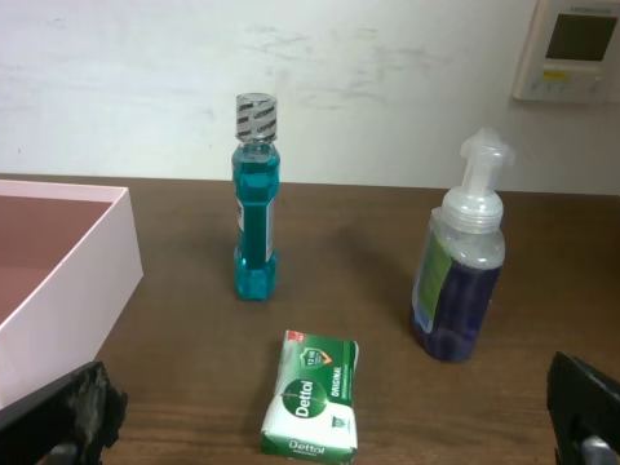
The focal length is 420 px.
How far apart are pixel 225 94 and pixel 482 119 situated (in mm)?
363

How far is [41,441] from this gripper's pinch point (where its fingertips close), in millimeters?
52

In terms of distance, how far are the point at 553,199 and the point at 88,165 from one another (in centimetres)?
70.2

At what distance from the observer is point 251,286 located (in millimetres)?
378

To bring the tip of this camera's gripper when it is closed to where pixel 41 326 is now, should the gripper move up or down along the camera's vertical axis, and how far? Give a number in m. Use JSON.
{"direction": "down", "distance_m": 0.020}

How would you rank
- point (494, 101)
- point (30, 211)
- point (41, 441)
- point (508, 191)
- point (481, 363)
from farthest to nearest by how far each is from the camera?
point (508, 191) → point (494, 101) → point (30, 211) → point (481, 363) → point (41, 441)

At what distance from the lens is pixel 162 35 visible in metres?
0.52

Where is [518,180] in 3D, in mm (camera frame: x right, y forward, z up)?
(325, 648, 82)

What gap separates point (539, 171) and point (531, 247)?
0.632 feet

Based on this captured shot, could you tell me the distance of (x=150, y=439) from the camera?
261 millimetres

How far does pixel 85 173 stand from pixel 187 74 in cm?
21.7

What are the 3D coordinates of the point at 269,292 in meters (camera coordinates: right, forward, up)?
(-0.037, 0.388, -0.055)

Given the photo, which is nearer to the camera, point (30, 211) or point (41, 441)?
point (41, 441)

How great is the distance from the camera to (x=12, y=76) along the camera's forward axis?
0.54 metres

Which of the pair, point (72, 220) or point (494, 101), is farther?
point (494, 101)

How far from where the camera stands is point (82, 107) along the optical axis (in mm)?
563

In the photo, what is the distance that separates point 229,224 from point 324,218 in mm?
121

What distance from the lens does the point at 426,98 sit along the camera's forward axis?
1.893 feet

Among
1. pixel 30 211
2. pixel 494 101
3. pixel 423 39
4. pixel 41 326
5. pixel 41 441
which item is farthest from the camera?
pixel 494 101

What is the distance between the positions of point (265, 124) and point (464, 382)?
0.25 m

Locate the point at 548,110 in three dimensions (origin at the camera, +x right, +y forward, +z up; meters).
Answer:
(0.341, 0.593, 0.175)

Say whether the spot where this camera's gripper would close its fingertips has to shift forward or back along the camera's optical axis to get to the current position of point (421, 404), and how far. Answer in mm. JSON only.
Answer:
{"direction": "forward", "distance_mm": 202}

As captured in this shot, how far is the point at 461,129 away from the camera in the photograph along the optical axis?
60.2 cm

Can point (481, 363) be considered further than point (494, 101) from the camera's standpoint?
No

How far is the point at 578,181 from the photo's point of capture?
65.4 cm

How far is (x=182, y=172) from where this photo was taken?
0.62m

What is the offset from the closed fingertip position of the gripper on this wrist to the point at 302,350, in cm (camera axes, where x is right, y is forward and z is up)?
(-0.5, 19.7, -4.8)
